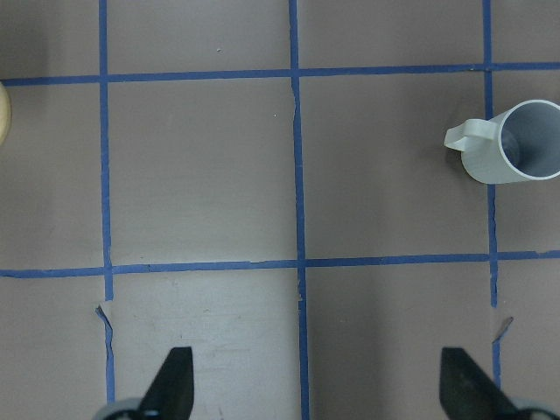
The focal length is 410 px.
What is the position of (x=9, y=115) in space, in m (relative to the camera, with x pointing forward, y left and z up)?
(0.499, 0.337, 0.118)

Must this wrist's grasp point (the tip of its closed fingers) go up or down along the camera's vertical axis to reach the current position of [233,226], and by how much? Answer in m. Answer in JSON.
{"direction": "up", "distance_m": 0.039}

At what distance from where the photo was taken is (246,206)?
0.51 metres

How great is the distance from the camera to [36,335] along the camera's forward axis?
503 mm

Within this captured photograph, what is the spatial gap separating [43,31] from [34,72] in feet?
0.17

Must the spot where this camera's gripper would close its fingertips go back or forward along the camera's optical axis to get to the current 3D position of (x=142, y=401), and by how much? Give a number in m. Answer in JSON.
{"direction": "back", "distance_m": 0.047}

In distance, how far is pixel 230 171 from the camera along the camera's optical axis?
0.51 metres

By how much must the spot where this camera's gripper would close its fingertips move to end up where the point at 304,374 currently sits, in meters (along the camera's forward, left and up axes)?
(0.345, -0.015, -0.146)

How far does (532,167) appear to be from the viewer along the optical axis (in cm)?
46.8

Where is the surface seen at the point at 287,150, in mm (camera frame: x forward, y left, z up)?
(508, -6, 77)

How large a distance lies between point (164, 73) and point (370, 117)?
26.4cm

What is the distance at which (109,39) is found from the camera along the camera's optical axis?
50.8 cm

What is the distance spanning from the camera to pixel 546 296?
50.8 centimetres

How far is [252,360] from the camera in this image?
0.51 m

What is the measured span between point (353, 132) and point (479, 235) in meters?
0.20

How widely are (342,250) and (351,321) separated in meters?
0.09

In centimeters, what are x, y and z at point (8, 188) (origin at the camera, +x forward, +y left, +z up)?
(50.5, 34.2, 2.9)

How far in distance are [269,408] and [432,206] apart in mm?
324

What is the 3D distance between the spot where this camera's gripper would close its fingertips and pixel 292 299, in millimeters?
350

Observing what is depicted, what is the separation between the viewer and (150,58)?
0.51m

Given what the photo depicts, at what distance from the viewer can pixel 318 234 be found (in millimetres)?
507

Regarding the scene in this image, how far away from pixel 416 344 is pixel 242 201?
0.918 feet
